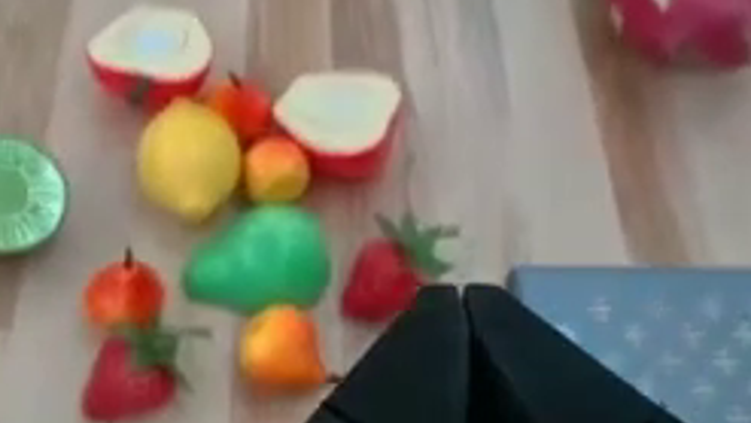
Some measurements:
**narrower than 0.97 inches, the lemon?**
no

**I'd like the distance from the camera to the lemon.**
16.0 inches

